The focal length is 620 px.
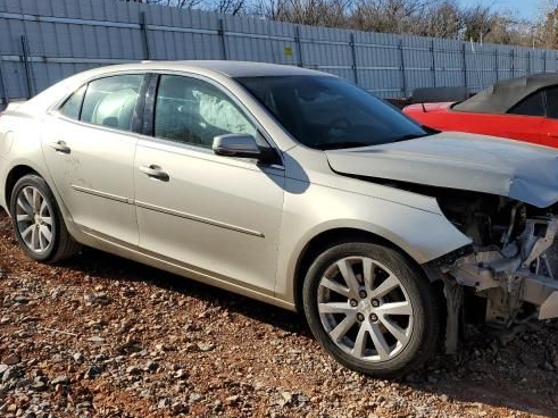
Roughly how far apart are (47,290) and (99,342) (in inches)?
40.4

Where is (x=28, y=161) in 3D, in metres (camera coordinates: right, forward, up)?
(-1.92, 4.87, 0.36)

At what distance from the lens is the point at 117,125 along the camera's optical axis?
4.38 m

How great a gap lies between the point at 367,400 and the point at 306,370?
0.43 m

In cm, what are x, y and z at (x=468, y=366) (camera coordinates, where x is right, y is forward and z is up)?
(108, 350, -89)

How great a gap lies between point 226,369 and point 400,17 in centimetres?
4170

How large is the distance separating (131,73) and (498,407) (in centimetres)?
321

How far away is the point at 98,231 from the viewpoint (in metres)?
4.50

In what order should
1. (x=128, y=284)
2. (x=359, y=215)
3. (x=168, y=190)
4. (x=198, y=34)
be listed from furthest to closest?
(x=198, y=34) > (x=128, y=284) > (x=168, y=190) > (x=359, y=215)

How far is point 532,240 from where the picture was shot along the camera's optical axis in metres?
3.19

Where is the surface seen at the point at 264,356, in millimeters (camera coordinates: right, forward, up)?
(-85, 3611, -852)

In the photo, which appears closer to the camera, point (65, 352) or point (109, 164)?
point (65, 352)

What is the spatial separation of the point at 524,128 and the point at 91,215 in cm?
454

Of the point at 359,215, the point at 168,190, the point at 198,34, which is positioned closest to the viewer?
the point at 359,215

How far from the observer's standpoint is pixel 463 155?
11.4 feet

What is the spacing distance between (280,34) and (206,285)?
13828mm

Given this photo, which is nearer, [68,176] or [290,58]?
[68,176]

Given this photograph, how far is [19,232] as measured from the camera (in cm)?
514

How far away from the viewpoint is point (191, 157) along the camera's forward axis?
387 cm

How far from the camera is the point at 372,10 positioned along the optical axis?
40.3 meters

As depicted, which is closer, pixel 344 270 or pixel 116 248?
pixel 344 270

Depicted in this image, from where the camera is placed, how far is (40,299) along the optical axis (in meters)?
4.38

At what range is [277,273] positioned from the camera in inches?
140
